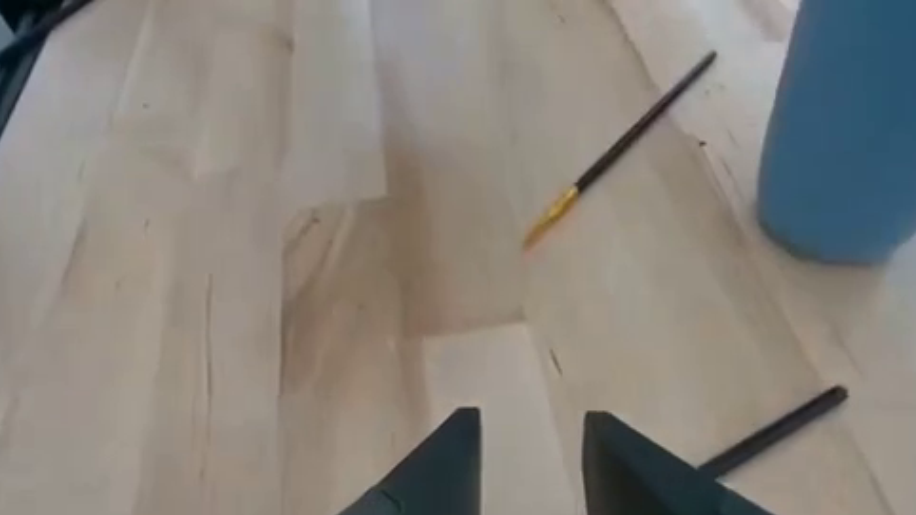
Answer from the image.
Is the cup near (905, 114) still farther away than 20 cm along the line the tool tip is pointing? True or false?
false
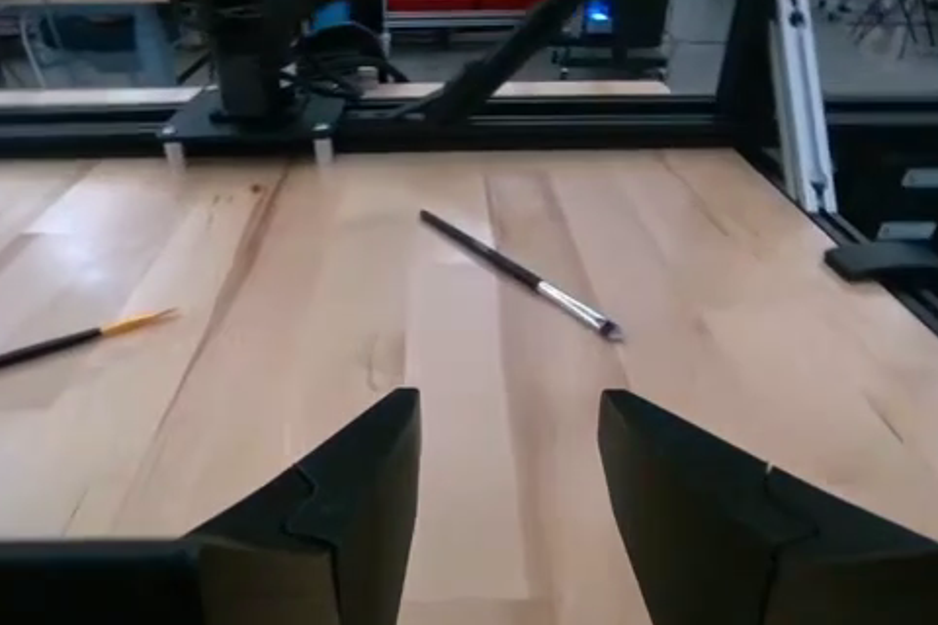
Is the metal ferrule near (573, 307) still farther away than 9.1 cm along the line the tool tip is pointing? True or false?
true
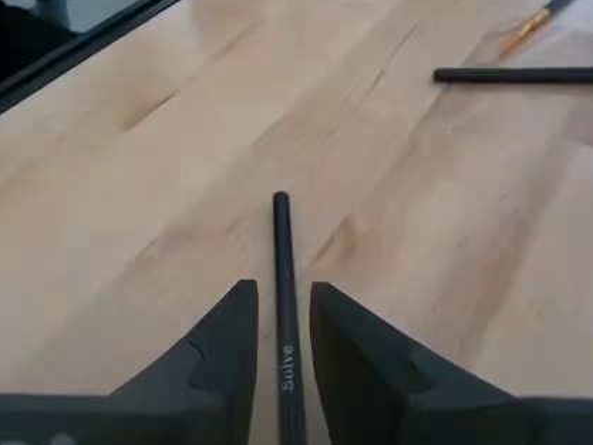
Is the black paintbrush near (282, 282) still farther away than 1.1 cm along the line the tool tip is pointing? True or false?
true
